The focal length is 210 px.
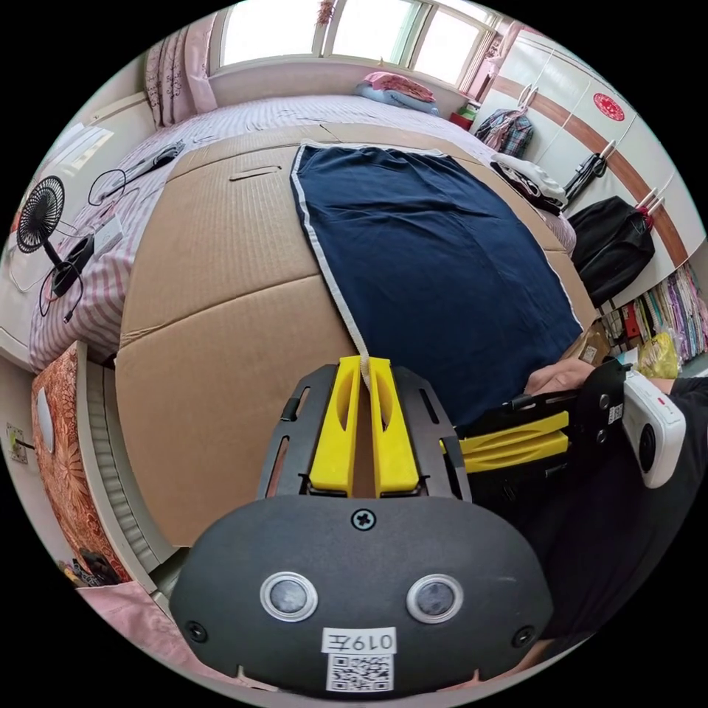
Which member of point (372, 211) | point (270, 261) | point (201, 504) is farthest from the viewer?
point (372, 211)

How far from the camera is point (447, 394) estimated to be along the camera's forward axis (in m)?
0.295

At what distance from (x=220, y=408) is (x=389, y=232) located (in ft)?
1.373

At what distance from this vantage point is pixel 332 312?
0.298 m

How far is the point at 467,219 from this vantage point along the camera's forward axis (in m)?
0.435

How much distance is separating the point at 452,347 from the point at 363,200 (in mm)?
370

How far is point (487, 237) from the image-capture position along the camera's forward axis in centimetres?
43.3

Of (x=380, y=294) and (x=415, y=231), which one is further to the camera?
(x=415, y=231)

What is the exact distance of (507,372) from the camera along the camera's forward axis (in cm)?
32.9

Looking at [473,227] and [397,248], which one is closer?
[397,248]

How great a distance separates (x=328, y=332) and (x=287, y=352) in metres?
0.064

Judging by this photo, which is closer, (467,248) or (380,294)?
(380,294)

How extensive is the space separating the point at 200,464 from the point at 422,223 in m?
0.592

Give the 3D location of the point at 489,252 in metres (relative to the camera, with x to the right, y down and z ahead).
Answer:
(0.325, -0.264, 0.411)

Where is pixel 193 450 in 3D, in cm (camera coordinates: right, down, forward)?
(-22.0, 12.1, 21.2)

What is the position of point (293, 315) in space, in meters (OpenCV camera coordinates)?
(-0.093, -0.064, 0.287)

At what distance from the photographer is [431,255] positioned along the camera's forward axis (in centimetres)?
36.6

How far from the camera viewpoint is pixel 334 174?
408mm

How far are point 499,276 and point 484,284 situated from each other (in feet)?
0.231

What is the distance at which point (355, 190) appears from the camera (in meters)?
0.393

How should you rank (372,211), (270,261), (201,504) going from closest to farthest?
(201,504) → (270,261) → (372,211)

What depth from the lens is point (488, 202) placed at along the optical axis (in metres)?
0.515

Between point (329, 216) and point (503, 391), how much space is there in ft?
1.532
